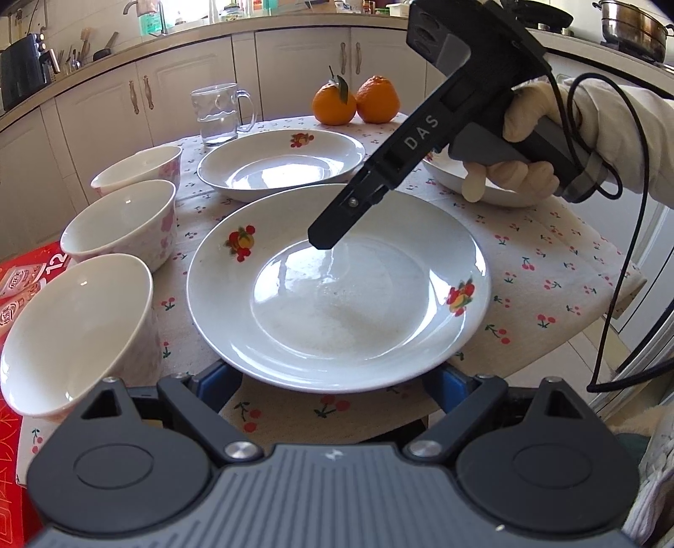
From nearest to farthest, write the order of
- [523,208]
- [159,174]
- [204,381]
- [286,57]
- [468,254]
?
[204,381]
[468,254]
[159,174]
[523,208]
[286,57]

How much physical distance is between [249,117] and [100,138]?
0.627 meters

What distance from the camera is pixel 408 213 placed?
216 mm

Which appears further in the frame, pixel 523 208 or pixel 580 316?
pixel 523 208

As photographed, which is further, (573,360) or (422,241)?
(573,360)

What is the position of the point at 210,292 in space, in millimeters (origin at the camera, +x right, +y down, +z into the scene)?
(-70, 5, 168)

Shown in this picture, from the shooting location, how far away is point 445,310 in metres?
0.168

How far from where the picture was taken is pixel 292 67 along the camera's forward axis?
100.5 centimetres

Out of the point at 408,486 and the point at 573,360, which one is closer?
the point at 408,486

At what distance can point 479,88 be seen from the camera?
125 millimetres

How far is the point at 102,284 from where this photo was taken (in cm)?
15.5

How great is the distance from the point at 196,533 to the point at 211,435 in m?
0.030

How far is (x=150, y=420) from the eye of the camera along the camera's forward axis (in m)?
0.083

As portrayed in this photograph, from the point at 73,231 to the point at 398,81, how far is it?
1.389m

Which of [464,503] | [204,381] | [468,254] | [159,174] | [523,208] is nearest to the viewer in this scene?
[464,503]

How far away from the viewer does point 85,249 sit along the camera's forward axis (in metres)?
0.199

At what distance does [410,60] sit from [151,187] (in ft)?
4.413

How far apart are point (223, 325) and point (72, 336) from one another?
11.0 cm

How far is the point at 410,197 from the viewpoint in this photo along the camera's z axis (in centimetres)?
21.6

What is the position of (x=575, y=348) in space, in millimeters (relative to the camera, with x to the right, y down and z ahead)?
(764, 206, 760)

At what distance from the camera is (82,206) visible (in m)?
1.013

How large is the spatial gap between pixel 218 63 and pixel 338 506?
1282 mm

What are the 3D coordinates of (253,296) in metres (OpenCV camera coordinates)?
(-0.050, 0.008, 0.193)
